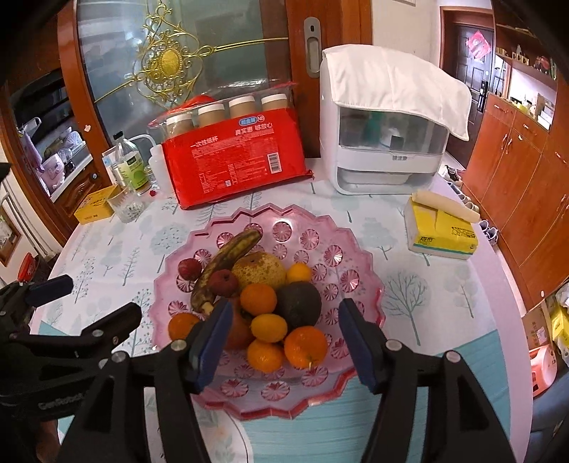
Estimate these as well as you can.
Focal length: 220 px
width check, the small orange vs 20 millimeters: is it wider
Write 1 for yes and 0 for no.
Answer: 1
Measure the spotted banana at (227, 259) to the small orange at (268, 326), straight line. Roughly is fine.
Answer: 114 millimeters
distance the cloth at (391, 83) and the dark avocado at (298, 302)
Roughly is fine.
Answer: 345 millimeters
